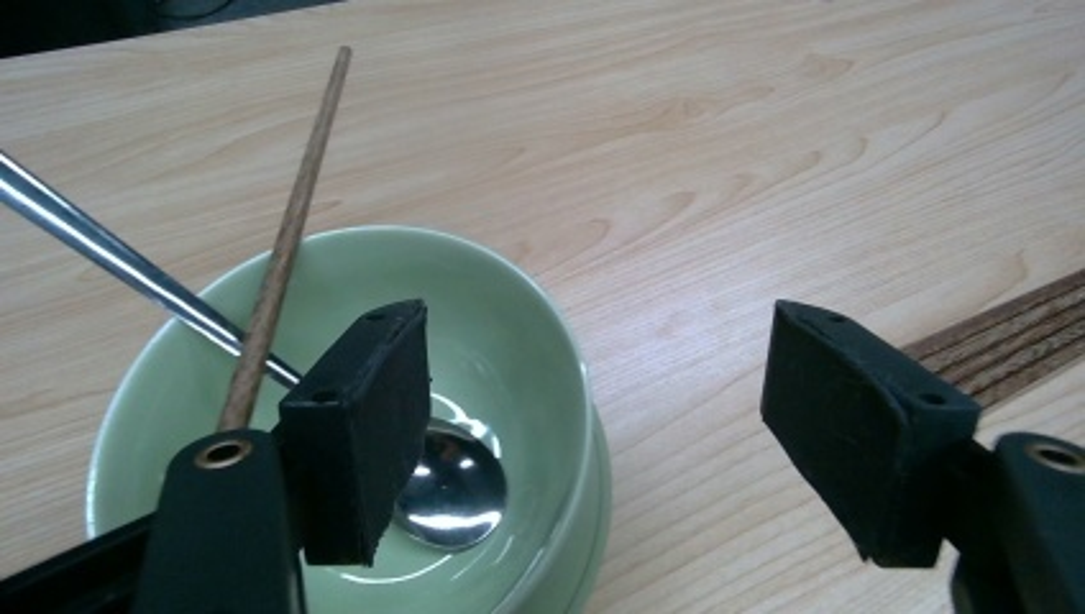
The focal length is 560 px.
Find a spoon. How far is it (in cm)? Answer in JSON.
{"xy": [449, 505], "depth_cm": 16.7}
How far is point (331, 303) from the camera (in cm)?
18.1
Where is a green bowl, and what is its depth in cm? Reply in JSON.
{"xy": [507, 364], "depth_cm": 18.5}
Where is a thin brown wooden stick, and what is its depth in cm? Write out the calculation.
Position in the image: (996, 351)
Opposite edges: (993, 308), (1027, 385)
Size in pixels = √((1027 - 993)² + (385 - 308)²) = 84 px
Real size ≈ 3.7 cm
Distance = focal length · real size / size in pixels = 560 · 3.7 / 84 = 24.7 cm
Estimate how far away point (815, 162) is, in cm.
30.3
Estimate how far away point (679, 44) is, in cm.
35.7
